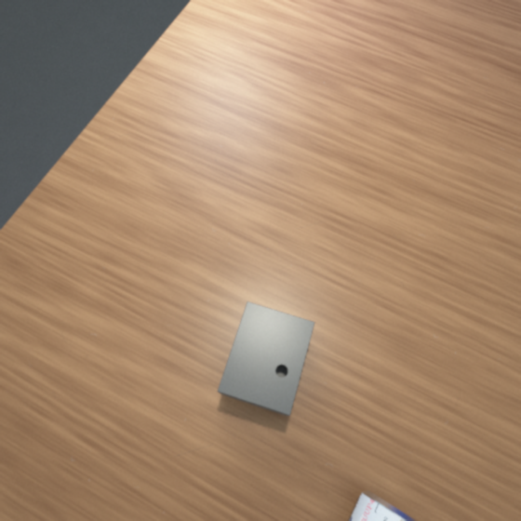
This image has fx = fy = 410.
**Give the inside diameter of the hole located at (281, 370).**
approx. 1.2 cm

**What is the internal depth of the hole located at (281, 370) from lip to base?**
approx. 2.2 cm

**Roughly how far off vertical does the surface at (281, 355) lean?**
approx. 90°

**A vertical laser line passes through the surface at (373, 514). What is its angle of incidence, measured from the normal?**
approx. 49°

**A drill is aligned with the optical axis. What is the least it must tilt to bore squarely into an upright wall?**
approx. 69°

